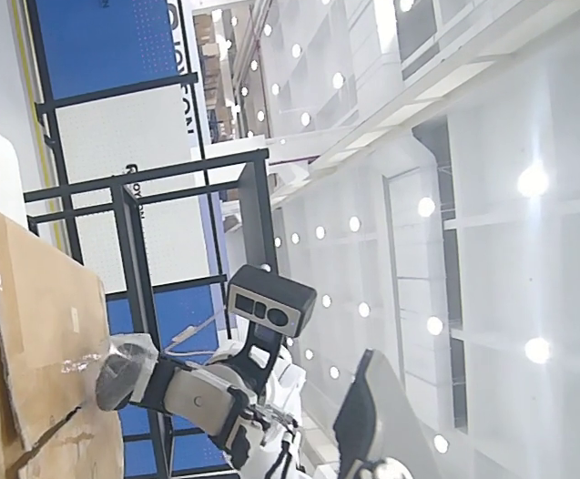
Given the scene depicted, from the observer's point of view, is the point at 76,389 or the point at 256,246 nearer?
the point at 76,389

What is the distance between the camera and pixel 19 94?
2.537 meters

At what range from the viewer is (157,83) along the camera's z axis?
10.038ft

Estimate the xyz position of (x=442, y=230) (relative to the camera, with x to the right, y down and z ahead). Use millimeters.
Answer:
(1813, -64, 6243)

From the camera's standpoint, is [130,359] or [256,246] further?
[256,246]

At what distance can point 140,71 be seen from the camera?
303.5 cm

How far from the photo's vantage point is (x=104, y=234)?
113.30 inches

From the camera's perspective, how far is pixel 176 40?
10.174ft

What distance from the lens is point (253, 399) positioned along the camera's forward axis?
362mm

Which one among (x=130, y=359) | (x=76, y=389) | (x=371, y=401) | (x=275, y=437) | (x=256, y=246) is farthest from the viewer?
(x=256, y=246)

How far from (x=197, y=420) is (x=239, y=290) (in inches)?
4.39

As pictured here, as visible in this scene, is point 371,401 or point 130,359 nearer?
point 371,401

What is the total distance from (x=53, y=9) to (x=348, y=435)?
3.574 m

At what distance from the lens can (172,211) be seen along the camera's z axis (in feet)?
10.095

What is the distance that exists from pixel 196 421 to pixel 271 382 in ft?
0.377

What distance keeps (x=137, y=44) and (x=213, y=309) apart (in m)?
1.856

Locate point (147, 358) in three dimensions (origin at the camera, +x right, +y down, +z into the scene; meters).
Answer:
(-0.109, 0.091, 0.327)

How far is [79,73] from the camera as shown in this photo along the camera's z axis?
2929mm

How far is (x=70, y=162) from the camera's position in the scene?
289.8 centimetres

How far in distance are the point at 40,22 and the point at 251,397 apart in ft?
11.120

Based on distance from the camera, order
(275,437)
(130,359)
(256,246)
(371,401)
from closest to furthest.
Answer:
(371,401), (130,359), (275,437), (256,246)

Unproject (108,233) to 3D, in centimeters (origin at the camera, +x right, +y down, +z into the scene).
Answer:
(-120.4, -7.7, 288.0)

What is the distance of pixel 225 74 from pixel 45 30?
501.6 centimetres
